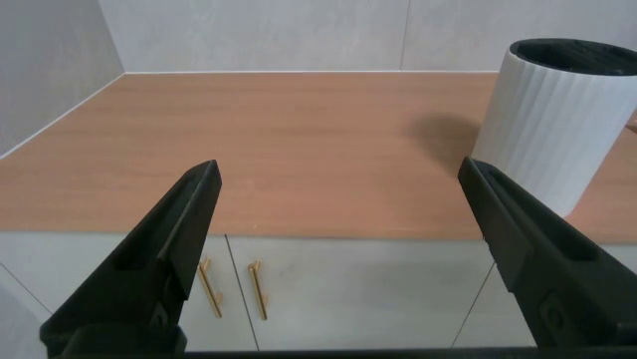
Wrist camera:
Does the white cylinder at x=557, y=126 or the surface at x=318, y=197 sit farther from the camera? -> The surface at x=318, y=197
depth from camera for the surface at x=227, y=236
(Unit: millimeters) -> 442 mm
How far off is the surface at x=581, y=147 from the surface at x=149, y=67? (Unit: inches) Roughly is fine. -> 38 in
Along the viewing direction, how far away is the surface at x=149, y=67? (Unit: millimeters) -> 889 mm
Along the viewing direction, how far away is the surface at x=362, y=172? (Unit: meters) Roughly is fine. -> 0.51 m
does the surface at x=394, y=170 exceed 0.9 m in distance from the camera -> No
